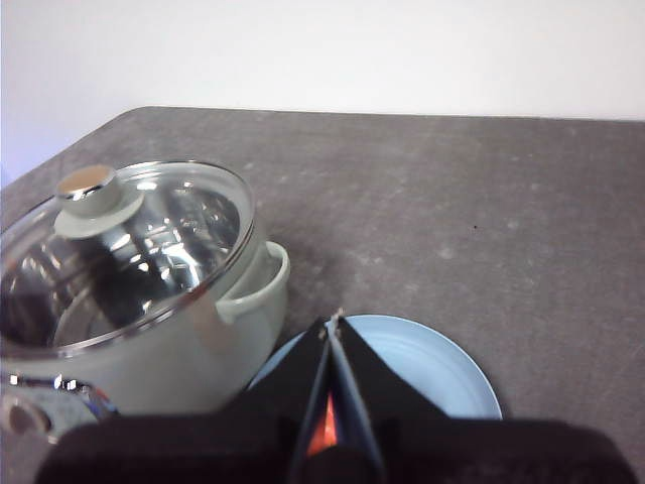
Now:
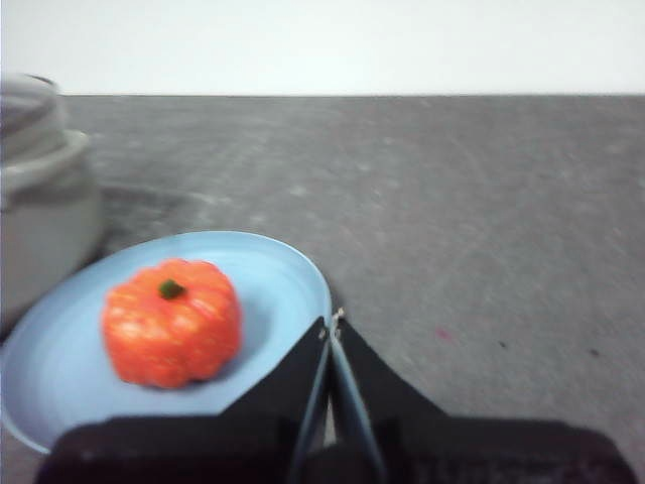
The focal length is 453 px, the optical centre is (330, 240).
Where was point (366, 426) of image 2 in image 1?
on the gripper
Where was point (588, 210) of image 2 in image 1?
out of view
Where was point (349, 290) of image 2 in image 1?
[513, 394]
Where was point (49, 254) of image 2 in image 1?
[257, 347]
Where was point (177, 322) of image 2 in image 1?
hidden
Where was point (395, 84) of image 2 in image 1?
[539, 104]
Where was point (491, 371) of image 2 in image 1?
out of view
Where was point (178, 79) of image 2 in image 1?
[313, 96]
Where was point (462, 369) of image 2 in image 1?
out of view
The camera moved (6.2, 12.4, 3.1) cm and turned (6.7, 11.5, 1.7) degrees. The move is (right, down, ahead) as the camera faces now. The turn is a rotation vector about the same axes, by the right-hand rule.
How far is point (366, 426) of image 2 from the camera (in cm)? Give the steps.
Same point in image 1: it moves with the camera, so can't triangulate
Estimated depth ≈ 7.8 cm
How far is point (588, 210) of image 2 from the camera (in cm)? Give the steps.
Same point in image 1: out of view, so can't triangulate
Estimated depth ≈ 40.9 cm
